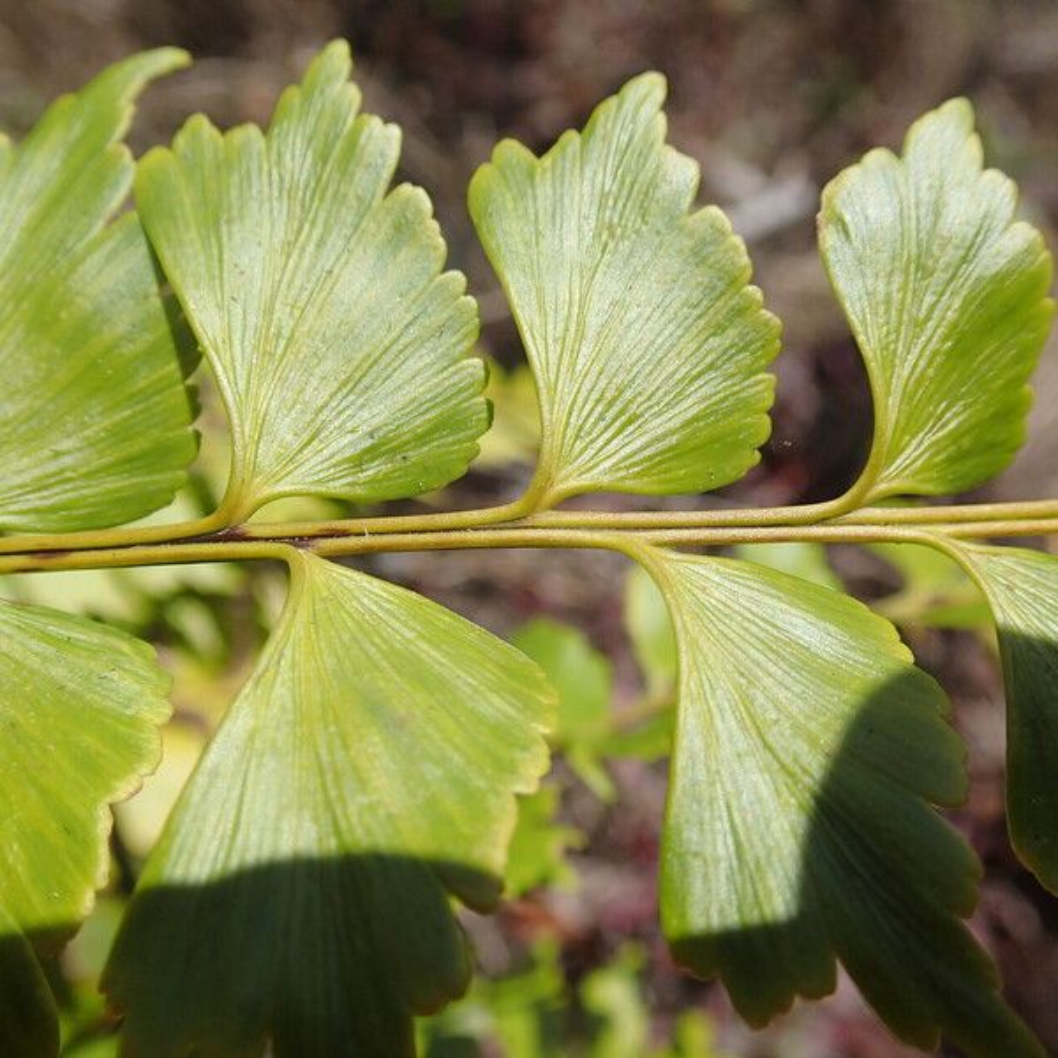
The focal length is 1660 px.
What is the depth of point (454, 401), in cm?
9.6
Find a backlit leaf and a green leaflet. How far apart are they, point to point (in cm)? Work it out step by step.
Backlit leaf: at (817, 812), depth ~ 8.8 cm
Green leaflet: at (320, 300), depth ~ 9.7 cm
Difference in the image plane ~ 3.9 cm
Depth difference = 9.7 - 8.8 = 0.9 cm
Straight-line distance = sqrt(difference in the image plane**2 + depth difference**2) = sqrt(3.9**2 + 0.9**2) = 4.0 cm
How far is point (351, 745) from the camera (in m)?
0.088
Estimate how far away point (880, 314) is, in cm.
9.8
